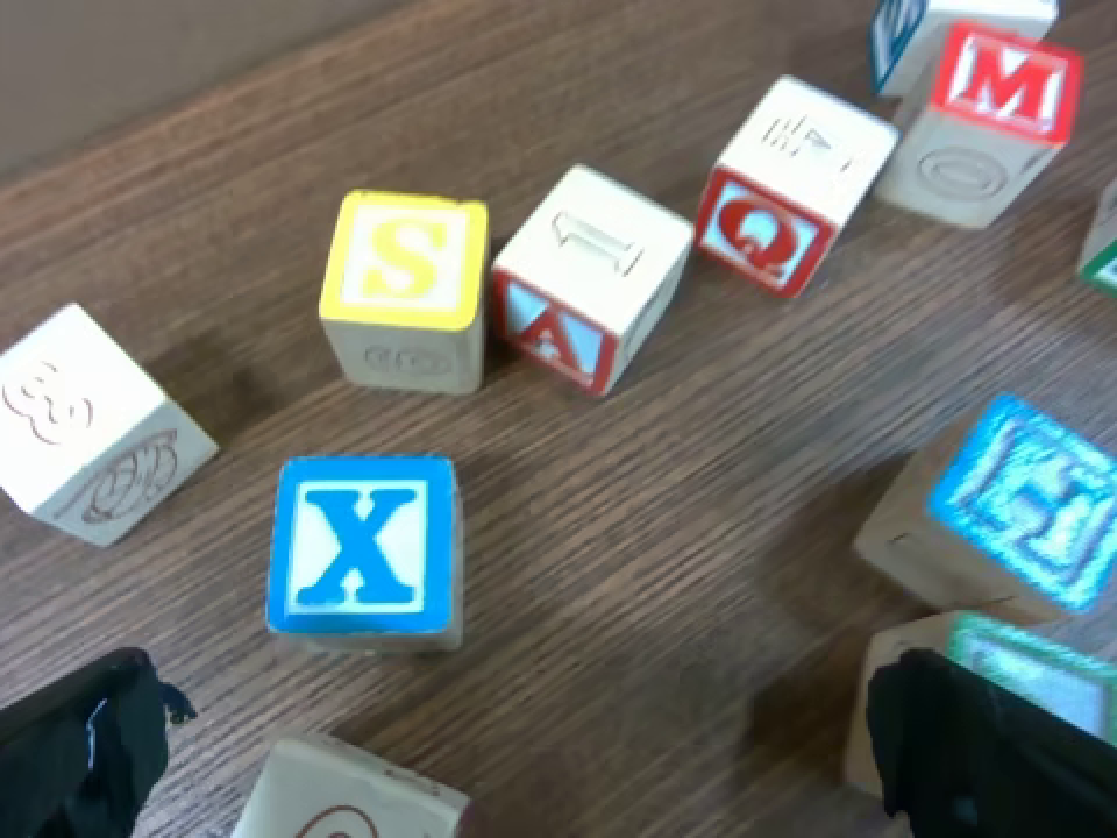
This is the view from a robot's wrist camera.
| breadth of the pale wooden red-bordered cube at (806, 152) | 1.1 inches. |
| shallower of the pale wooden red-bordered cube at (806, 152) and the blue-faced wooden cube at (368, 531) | The blue-faced wooden cube. |
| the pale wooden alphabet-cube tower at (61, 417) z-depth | 5.3 inches. |
